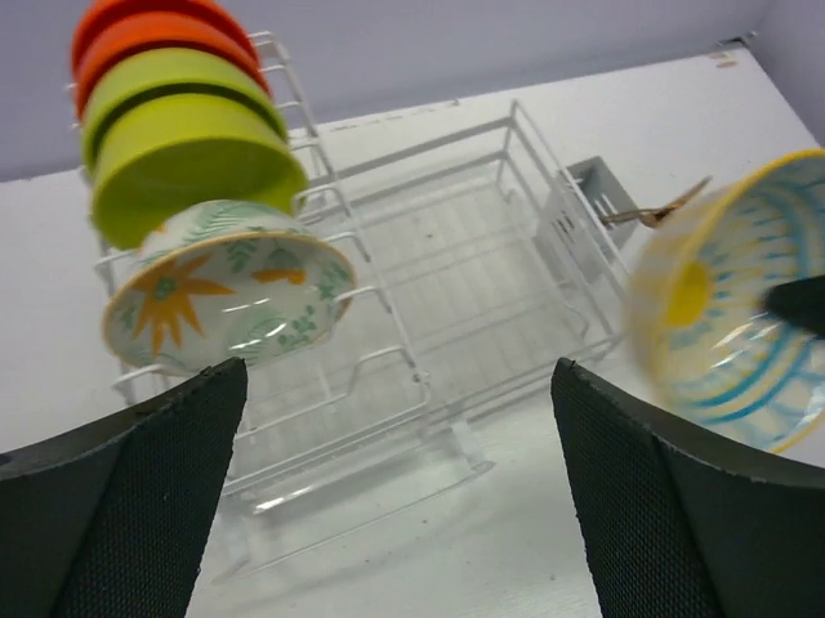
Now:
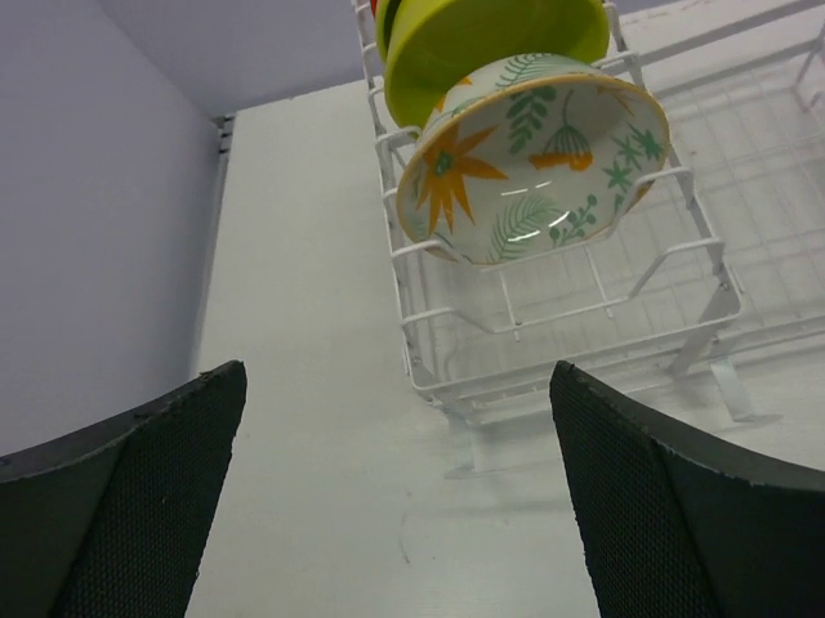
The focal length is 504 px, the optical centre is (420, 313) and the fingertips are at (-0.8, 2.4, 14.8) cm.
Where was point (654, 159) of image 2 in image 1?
[347, 281]
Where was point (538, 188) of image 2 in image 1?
[259, 303]
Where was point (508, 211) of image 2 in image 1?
[236, 324]
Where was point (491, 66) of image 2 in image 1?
[188, 214]
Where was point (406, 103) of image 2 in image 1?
[121, 226]
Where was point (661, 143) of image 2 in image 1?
[347, 271]
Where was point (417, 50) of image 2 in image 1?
[128, 181]
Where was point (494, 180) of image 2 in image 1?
[221, 296]
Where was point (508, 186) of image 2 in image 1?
[235, 300]
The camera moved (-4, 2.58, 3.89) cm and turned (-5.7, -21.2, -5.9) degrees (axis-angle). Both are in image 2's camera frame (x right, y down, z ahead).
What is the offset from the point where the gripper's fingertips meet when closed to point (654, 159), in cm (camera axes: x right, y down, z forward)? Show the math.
Same point in image 1: (347, 281)
Lens distortion: small
Corrected for the turn = (347, 281) rotated by (5.7, 21.2, 5.9) degrees = (543, 231)
Parallax in x = 543 − 654 = -111 px
Pixels from centre = 543 − 420 = 123 px
Depth = (focal length × move right − pixels from centre × move ahead) / parallax = (504 × (-4) − 123 × 3.89) / (-111) = (-2016 − 478.47) / (-111) = -2494.47 / (-111) = 22.5 cm
Right of the camera = (x − centre x) × depth / focal length = (654 − 420) × 22.5 / 504 = 10.4 cm
Down from the camera = (y − centre y) × depth / focal length = (159 − 313) × 22.5 / 504 = -6.9 cm
Offset = (right, down, depth) − fingertips = (10.4, -6.9, 22.5) − (-0.8, 2.4, 14.8) = (11.2, -9.3, 7.7) cm
Would the fingertips close on that exact spot? no
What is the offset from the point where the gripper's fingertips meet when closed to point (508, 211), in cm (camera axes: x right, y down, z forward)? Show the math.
Same point in image 1: (236, 324)
Lens distortion: small
Corrected for the turn = (236, 324) rotated by (5.7, 21.2, 5.9) degrees = (432, 266)
Parallax in x = 432 − 508 = -76 px
Pixels from centre = 432 − 420 = 12 px
Depth = (focal length × move right − pixels from centre × move ahead) / parallax = (504 × (-4) − 12 × 3.89) / (-76) = (-2016 − 46.68) / (-76) = -2062.68 / (-76) = 27.1 cm
Right of the camera = (x − centre x) × depth / focal length = (508 − 420) × 27.1 / 504 = 4.7 cm
Down from the camera = (y − centre y) × depth / focal length = (211 − 313) × 27.1 / 504 = -5.5 cm
Offset = (right, down, depth) − fingertips = (4.7, -5.5, 27.1) − (-0.8, 2.4, 14.8) = (5.5, -7.9, 12.3) cm
Would the fingertips close on that exact spot? no
